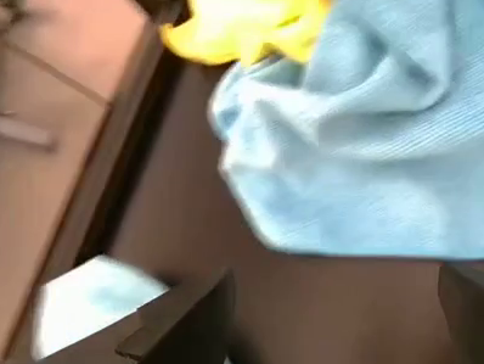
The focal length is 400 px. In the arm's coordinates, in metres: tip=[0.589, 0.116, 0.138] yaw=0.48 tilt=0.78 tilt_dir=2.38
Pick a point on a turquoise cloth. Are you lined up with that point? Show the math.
Turquoise cloth: pixel (397, 140)
Spot straight below the gripper: (391, 330)
Error right in the picture ≈ 0.017 m
Error up in the picture ≈ 0.089 m
Picture right, in the arm's axes = (cos(yaw), sin(yaw)) = (cos(0.48), sin(0.48)) = (0.887, 0.462)
Picture up, in the arm's axes = (-sin(yaw), cos(yaw)) = (-0.462, 0.887)
Move = error right × picture right + error up × picture up = 0.017 × (0.887, 0.462) + 0.089 × (-0.462, 0.887) = (-0.026, 0.087) m
New position = tip + move = (0.589, 0.116) + (-0.026, 0.087) = (0.563, 0.203) m
Length of the move = √((-0.026)² + 0.087²) = 0.091 m
Lined up (within 0.02 m)? 0.091 ≥ 0.02, so no
